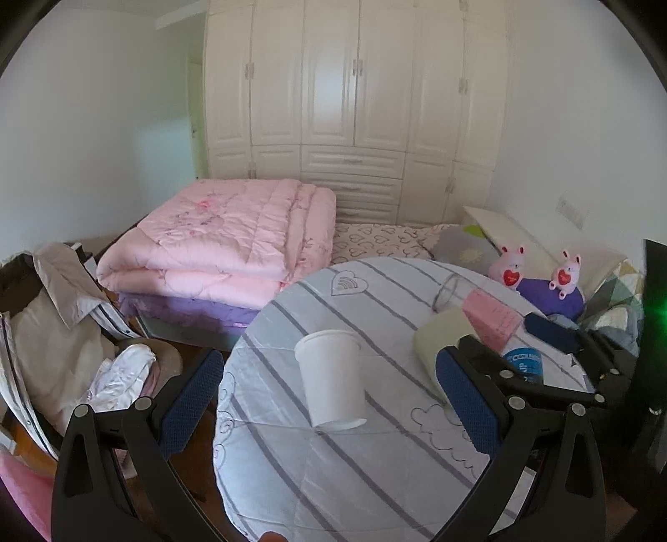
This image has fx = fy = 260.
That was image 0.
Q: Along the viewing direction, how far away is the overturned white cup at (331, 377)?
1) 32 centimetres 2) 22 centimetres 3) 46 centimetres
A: 2)
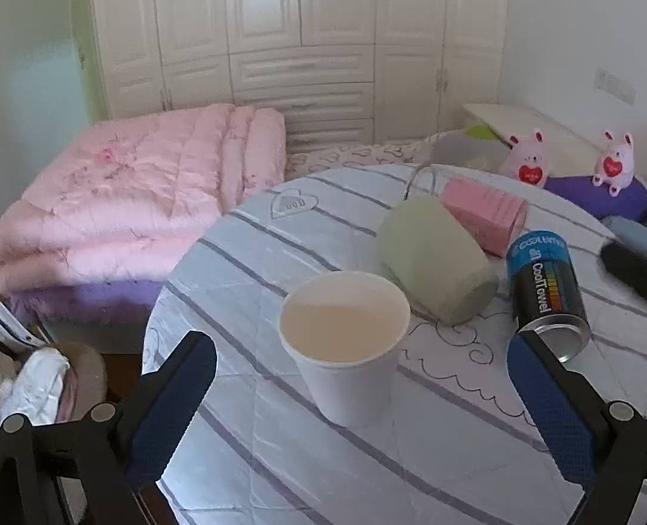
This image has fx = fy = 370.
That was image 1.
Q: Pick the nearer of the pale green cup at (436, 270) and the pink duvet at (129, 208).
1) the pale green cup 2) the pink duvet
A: 1)
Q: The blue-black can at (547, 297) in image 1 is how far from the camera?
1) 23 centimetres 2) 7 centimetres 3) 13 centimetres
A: 1)
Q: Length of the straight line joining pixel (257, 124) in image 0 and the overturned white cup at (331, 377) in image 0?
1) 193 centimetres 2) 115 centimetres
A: 1)
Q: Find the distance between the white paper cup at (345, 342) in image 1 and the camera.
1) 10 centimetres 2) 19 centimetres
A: 2)
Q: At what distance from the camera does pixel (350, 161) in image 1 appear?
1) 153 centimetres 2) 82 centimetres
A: 1)
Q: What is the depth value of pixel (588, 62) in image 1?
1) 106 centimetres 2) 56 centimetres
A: 1)
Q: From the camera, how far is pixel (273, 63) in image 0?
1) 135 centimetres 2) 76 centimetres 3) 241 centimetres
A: 1)
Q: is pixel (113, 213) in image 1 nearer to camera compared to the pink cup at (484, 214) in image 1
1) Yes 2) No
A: 2)
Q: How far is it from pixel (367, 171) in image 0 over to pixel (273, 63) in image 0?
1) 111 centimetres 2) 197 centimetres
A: 1)
